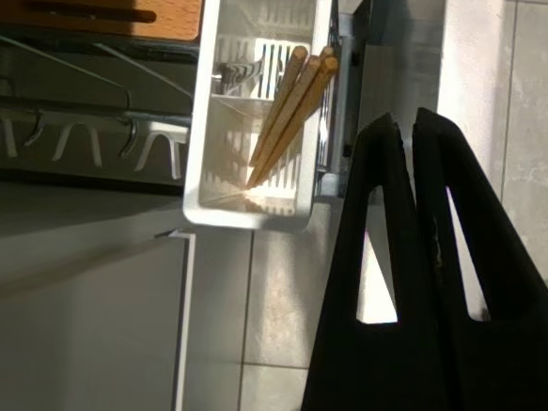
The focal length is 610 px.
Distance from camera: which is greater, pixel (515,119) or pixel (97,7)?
Pixel (515,119)
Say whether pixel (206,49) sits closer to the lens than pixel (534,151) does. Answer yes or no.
Yes
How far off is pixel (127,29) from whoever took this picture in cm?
About 41.6 centimetres
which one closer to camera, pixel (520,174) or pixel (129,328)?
Pixel (129,328)
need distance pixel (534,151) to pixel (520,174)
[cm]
About 4.0 centimetres
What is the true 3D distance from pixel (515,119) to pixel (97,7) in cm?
About 65.5 centimetres
